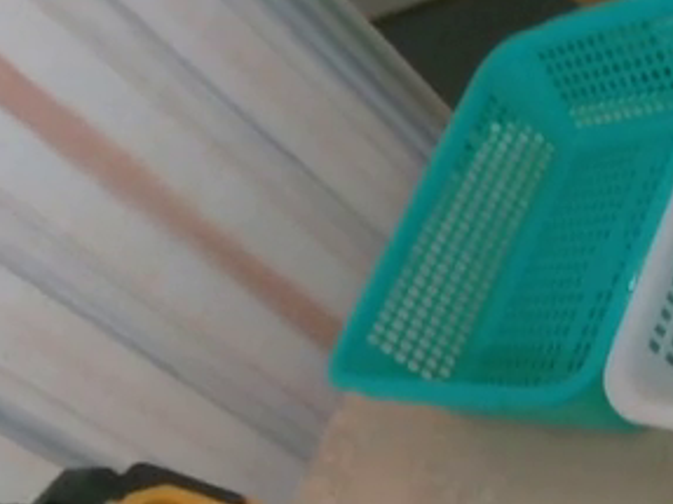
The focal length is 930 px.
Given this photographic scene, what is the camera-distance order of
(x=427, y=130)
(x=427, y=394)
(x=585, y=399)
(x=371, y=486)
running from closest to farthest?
1. (x=585, y=399)
2. (x=427, y=394)
3. (x=371, y=486)
4. (x=427, y=130)

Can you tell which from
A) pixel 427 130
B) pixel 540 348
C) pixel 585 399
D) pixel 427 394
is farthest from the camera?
pixel 427 130

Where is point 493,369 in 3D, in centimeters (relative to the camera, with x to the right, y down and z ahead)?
(12.5, 9.3, 72.2)

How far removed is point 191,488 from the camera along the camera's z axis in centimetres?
27.0

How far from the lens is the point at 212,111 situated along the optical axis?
877 millimetres

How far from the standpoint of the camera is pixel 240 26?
89.3 cm

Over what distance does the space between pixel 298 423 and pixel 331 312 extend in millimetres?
116

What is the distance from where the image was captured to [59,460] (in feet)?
2.582

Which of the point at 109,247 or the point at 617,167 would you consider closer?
the point at 617,167

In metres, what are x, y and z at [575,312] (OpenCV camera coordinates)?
(0.183, 0.046, 0.693)

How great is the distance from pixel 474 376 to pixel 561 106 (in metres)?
0.254

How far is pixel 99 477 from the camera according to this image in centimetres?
27.5

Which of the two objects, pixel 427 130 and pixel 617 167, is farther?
pixel 427 130

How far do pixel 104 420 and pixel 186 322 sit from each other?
0.373ft

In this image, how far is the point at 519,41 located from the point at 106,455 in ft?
1.646

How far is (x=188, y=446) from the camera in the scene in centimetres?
84.9

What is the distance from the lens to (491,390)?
0.552 metres

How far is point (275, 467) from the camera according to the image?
0.896 m

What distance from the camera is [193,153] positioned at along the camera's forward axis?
0.866 meters

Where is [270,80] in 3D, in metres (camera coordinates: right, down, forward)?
(-0.060, -0.159, 0.909)

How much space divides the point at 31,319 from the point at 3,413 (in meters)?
0.079

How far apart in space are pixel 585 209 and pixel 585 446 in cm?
22.8

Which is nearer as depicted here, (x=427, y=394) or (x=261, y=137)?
(x=427, y=394)
